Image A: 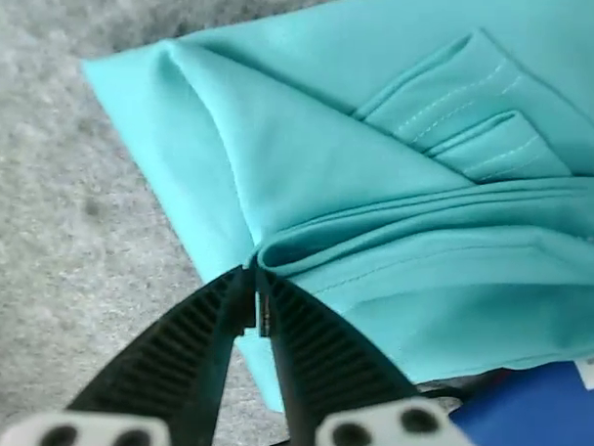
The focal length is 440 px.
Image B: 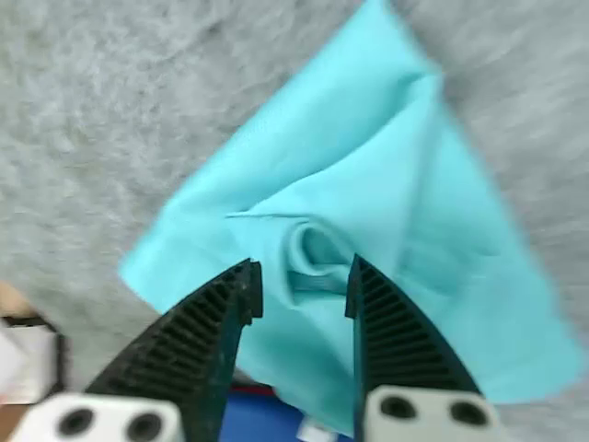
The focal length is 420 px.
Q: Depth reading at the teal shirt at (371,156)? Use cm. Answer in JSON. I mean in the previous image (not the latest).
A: {"value_cm": 13.1}
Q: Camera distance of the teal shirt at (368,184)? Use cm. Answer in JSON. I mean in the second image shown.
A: {"value_cm": 15.1}
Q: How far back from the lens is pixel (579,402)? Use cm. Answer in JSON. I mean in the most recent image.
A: {"value_cm": 22.1}
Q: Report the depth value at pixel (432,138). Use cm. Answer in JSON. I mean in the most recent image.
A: {"value_cm": 14.9}
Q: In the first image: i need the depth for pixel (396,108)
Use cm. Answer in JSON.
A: {"value_cm": 12.5}
